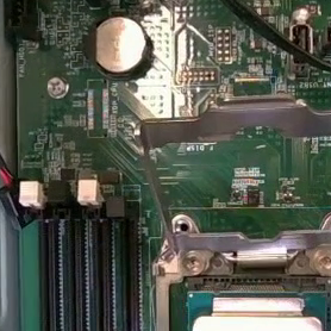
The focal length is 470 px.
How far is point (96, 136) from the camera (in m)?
0.176
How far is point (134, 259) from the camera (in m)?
0.173
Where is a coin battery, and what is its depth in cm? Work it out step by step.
Position in the image: (118, 45)
Endpoints: (101, 20), (141, 77)
Span in the image = sqrt((141 - 101)^2 + (77 - 20)^2) = 70 px
Real span: about 2.4 cm
Distance from the camera = focal length * real span / span in the image = 470 * 2.4 / 70 = 16.1 cm
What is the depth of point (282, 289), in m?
0.156
